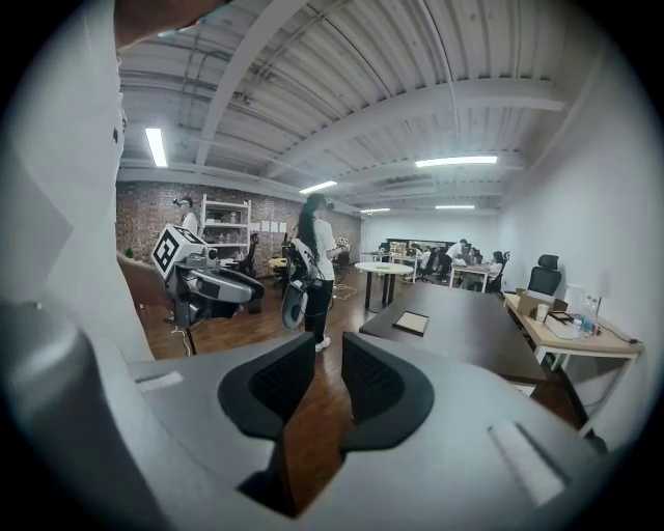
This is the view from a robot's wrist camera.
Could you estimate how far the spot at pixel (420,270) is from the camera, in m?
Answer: Approximately 3.828 meters
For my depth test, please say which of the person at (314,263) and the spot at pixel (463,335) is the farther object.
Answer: The person at (314,263)
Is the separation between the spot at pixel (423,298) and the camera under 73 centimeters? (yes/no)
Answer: No
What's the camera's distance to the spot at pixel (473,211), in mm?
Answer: Approximately 3546 millimeters
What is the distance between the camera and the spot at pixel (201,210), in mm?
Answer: Approximately 2417 millimeters
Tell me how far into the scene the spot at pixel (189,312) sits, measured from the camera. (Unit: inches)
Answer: Approximately 7.5 inches
